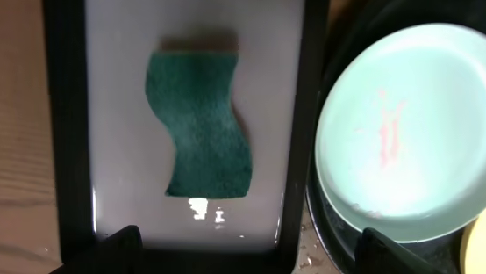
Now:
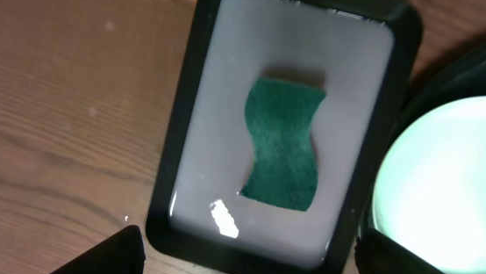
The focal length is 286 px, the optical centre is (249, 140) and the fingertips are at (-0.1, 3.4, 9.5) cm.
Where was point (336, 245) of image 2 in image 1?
[287, 223]
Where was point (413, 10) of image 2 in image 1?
out of view
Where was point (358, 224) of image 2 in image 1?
[304, 197]
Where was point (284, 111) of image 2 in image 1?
[193, 88]
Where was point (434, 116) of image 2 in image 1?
[368, 56]
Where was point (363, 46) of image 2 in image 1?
out of view
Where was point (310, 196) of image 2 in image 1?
[246, 178]
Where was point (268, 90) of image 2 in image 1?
[168, 66]
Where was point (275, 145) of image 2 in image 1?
[193, 131]
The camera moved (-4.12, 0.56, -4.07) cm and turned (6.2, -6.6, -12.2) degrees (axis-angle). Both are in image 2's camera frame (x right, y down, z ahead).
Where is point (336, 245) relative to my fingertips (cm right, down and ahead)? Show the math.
Match in image 1: (287, 223)
Lens distortion: small
Corrected for the turn = (287, 223) rotated by (-6.2, 6.6, 12.2) degrees = (300, 270)
Shift in x = 300 - 336 = -36 px
Pixels from centre = 300 - 249 = 51 px
Depth = (focal length * move right - pixels from centre * move ahead) / shift = (286 * (-4.12) - 51 * (-4.07)) / (-36) = (-1178.32 - (-207.57)) / (-36) = -970.75 / (-36) = 27.0 cm
Right of the camera = (x - centre x) * depth / focal length = (336 - 249) * 27.0 / 286 = 8.2 cm
Down from the camera = (y - centre y) * depth / focal length = (245 - 140) * 27.0 / 286 = 9.9 cm
From the fingertips = (right, down, depth) - fingertips = (8.2, 9.9, 27.0) - (-0.1, 3.4, 9.5) = (8.3, 6.5, 17.5) cm
Between the fingers? no
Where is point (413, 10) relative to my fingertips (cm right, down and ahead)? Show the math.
Match in image 1: out of view, so can't triangulate
Depth: about 23.9 cm
Right of the camera: about 13.9 cm
Down from the camera: about -11.1 cm
From the fingertips = (right, down, depth) - fingertips = (13.9, -11.1, 23.9) - (-0.1, 3.4, 9.5) = (14.0, -14.5, 14.4) cm
Between the fingers? no
